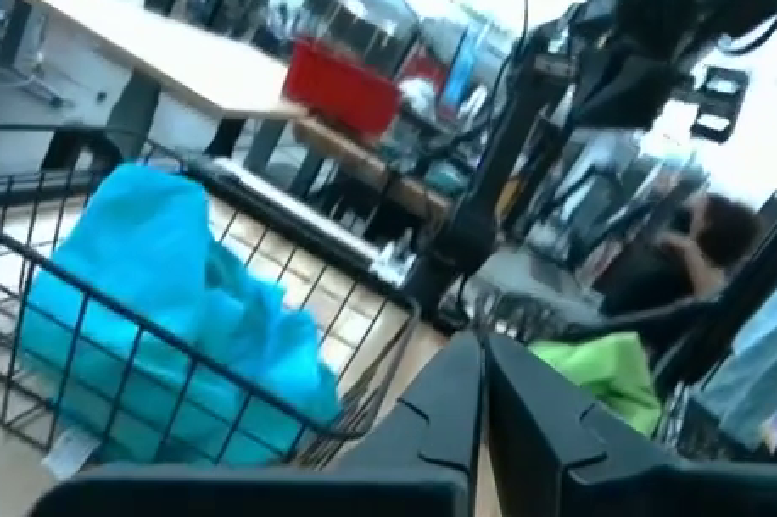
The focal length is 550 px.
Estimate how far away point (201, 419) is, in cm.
29.0
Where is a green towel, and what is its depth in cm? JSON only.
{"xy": [599, 363], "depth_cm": 58.5}
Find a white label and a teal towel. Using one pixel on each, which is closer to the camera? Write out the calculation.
White label: pixel (77, 446), depth ~ 30.2 cm
Teal towel: pixel (139, 250), depth ~ 33.4 cm
Depths: 30.2 < 33.4
Closer: white label
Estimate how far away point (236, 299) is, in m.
0.372
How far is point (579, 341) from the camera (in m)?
0.749
